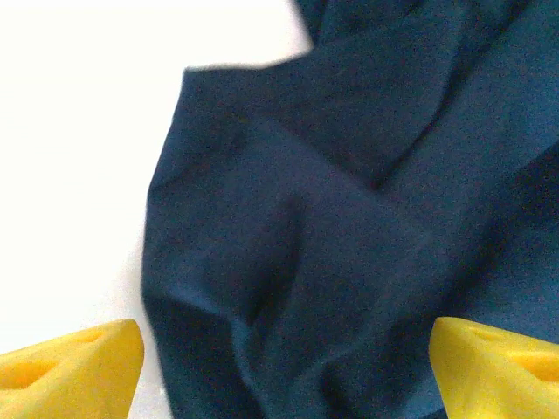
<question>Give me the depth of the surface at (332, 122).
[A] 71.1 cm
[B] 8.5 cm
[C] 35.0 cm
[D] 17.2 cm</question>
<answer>[D] 17.2 cm</answer>
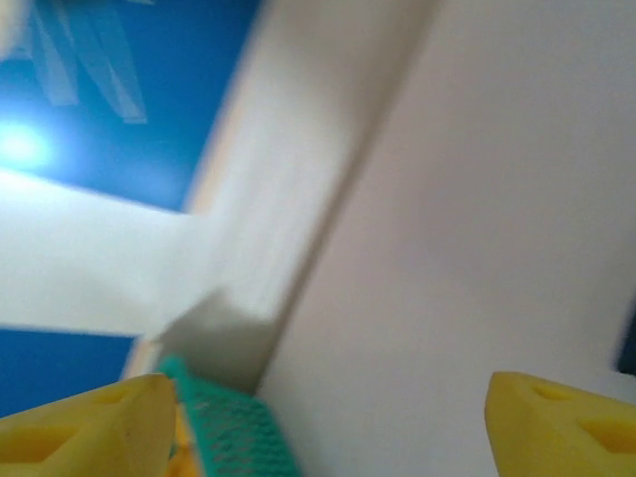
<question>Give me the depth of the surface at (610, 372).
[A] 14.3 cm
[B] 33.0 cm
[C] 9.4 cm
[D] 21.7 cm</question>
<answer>[D] 21.7 cm</answer>
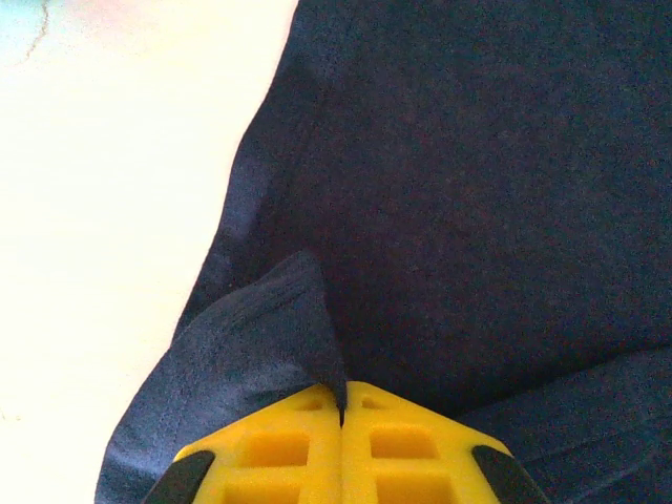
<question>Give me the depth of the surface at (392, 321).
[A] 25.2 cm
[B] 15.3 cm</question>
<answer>[B] 15.3 cm</answer>
